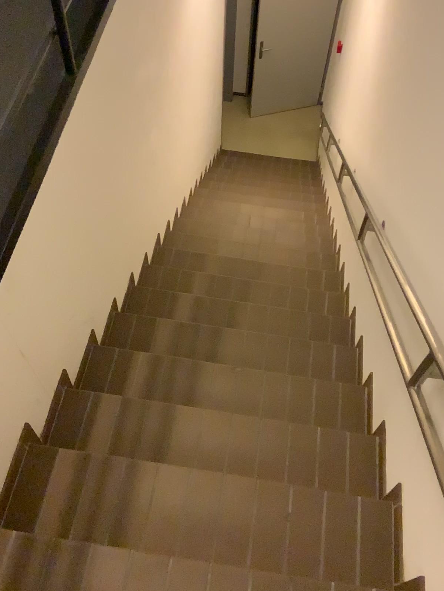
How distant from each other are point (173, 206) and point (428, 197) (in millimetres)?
2492

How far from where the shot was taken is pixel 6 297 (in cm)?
159

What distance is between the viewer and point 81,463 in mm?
1905

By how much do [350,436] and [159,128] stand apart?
2.00 m

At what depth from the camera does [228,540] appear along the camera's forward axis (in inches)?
68.5

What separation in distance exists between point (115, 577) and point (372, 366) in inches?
52.8

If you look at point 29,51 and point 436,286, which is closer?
point 436,286

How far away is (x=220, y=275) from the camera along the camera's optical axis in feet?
11.4

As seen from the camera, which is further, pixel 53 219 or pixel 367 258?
pixel 367 258

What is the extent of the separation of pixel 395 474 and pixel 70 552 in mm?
981

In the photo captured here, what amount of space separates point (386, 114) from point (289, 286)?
3.66 feet

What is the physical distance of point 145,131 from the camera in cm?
294

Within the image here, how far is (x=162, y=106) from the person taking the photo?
3.25 m

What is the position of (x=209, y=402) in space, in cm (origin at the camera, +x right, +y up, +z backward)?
(-5, -42, -232)

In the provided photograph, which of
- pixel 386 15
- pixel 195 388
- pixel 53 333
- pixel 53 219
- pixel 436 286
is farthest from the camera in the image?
pixel 386 15

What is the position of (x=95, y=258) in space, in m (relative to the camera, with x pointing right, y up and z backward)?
(-0.51, 0.15, -2.40)

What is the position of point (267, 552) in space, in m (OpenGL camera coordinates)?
(0.13, -0.74, -1.72)

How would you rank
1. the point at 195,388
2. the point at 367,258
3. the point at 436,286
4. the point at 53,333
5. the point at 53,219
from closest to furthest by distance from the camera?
the point at 436,286 → the point at 53,219 → the point at 53,333 → the point at 195,388 → the point at 367,258

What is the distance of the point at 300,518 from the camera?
5.86ft

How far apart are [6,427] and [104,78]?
1291 millimetres

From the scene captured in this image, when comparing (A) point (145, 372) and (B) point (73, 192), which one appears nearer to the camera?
(B) point (73, 192)

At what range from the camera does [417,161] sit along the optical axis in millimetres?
2109

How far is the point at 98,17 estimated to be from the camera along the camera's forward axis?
1.99 meters
